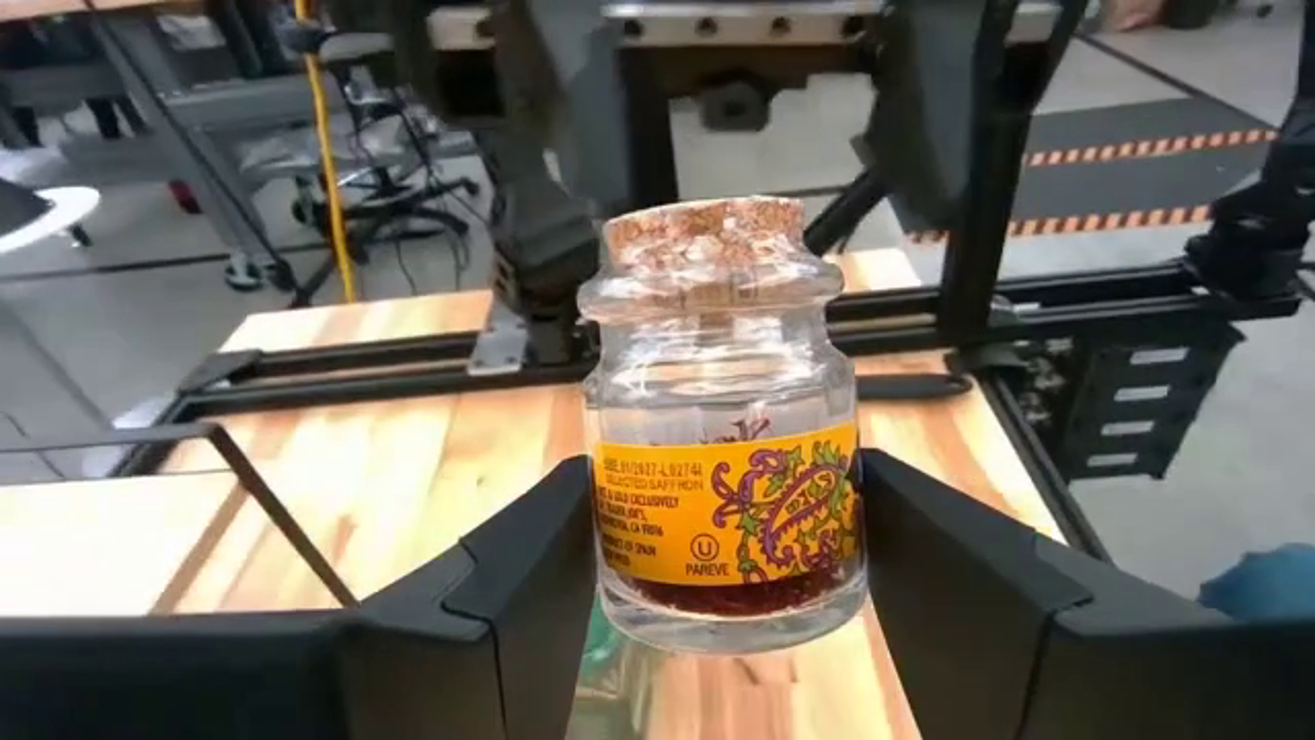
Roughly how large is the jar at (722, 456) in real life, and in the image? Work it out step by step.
Real span ≈ 5.7 cm
Opposite edges: (708, 202), (734, 653)
Apparent span = √((734 − 708)² + (653 − 202)²) = 452 px
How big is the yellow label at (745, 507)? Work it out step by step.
Real span ≈ 3.6 cm
Opposite edges: (595, 519), (856, 499)
Apparent span = √((856 − 595)² + (519 − 499)²) = 262 px
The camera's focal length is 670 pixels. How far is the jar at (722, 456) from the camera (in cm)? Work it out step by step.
Depth = focal length × real span ÷ apparent span = 670 × 5.7 ÷ 452 = 8.4 cm
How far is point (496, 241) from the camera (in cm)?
53.0
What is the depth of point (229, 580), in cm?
48.4
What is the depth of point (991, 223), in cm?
51.0
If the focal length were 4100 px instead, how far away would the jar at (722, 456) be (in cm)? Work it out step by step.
Depth = focal length × real span ÷ apparent span = 4100 × 5.7 ÷ 452 = 51.7 cm
